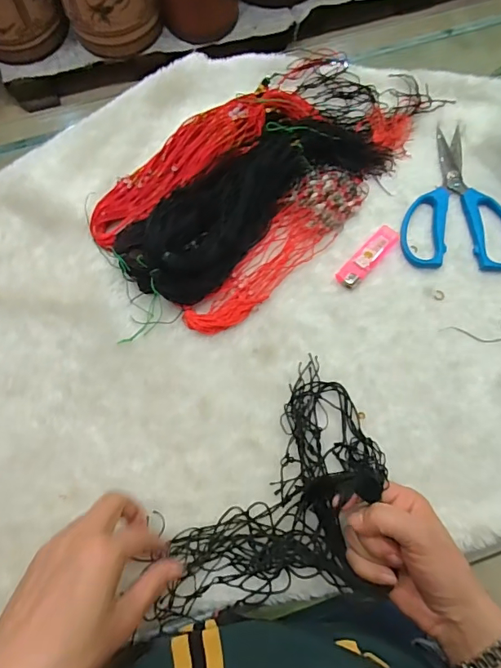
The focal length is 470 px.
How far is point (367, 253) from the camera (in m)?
0.47
